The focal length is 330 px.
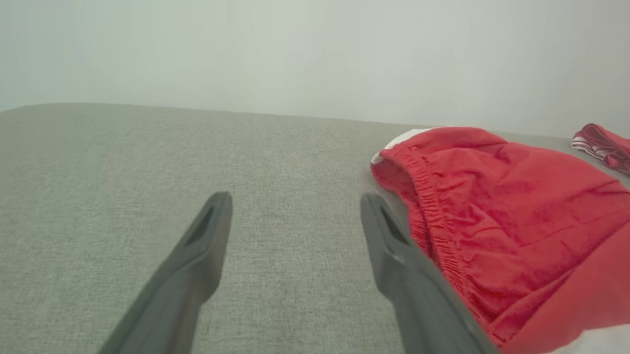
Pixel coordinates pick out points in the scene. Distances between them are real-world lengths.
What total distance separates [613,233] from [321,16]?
50.2 cm

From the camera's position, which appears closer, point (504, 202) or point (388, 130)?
point (504, 202)

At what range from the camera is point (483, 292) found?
8.41 inches

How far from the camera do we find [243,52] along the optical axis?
573 mm

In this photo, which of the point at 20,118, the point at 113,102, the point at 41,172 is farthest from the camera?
the point at 113,102

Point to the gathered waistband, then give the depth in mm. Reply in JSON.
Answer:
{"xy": [437, 219], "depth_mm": 249}

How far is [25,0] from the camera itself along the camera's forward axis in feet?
1.52

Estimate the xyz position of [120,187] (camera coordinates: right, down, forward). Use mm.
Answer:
(-164, 8, 254)

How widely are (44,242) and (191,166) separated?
0.13 meters

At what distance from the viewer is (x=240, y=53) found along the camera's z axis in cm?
57.3

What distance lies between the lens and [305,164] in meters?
0.33

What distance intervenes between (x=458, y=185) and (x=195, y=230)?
238mm

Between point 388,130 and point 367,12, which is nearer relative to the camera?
point 388,130

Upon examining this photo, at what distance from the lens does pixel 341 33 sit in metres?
0.59

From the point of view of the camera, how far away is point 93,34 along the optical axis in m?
0.51

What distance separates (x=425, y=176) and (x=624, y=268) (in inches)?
5.52

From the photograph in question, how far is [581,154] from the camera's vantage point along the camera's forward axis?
51.2 centimetres

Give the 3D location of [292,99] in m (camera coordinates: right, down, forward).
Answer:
(-0.045, -0.153, 0.633)
